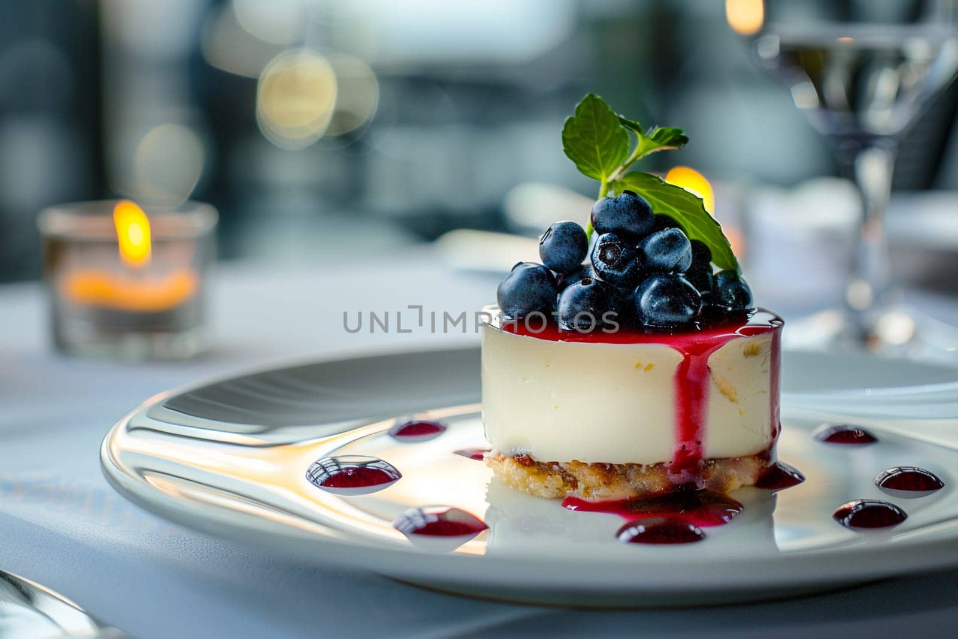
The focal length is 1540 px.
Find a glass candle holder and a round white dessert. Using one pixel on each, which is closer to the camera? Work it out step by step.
Glass candle holder: at (127, 277), depth ≈ 49.7 cm
Round white dessert: at (620, 396), depth ≈ 37.7 cm
Comparison: 37.7 < 49.7
Answer: round white dessert
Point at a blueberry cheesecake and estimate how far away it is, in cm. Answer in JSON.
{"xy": [628, 341], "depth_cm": 37.0}
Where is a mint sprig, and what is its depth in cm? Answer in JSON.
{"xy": [614, 164], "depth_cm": 39.0}
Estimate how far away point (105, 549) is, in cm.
32.6
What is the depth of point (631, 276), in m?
0.371
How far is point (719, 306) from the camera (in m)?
0.385
